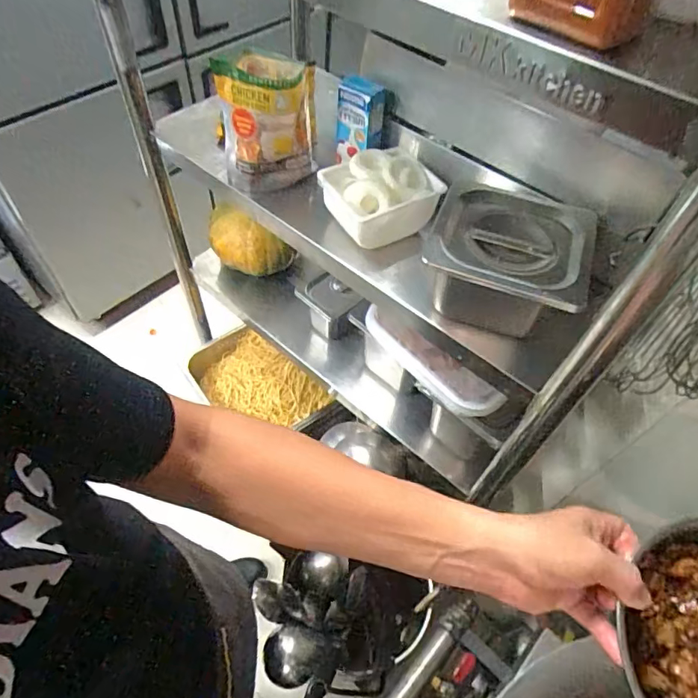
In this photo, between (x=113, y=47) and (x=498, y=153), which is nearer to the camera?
(x=498, y=153)

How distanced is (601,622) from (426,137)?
60.3 centimetres

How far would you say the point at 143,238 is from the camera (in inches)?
75.22

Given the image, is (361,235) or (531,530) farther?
(361,235)

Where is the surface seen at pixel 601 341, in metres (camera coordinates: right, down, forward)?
(0.226, -0.007, 0.442)

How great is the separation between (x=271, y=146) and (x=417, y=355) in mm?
360

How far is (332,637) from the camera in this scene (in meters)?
0.816

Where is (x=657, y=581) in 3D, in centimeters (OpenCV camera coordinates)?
(26.0, 19.6, 41.6)

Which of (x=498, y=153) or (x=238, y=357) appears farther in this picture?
(x=238, y=357)

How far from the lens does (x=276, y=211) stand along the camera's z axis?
0.702 metres

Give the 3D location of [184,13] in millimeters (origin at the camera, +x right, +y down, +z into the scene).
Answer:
(-483, -990, 1453)

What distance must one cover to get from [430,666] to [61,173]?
6.666 feet

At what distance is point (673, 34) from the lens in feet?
1.249

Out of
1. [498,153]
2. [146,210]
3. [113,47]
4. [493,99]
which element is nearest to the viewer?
[493,99]

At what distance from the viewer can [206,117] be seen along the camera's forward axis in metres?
0.837

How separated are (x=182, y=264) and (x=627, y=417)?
3.000ft

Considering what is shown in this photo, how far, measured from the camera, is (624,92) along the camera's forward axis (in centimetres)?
31.9

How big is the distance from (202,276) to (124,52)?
0.460m

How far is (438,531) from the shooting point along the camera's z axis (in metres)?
0.382

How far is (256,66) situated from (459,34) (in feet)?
1.374

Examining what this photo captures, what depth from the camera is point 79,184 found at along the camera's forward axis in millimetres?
1867

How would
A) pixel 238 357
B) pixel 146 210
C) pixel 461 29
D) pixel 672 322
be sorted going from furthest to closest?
pixel 146 210
pixel 238 357
pixel 672 322
pixel 461 29

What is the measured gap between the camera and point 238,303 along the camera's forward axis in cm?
106.3
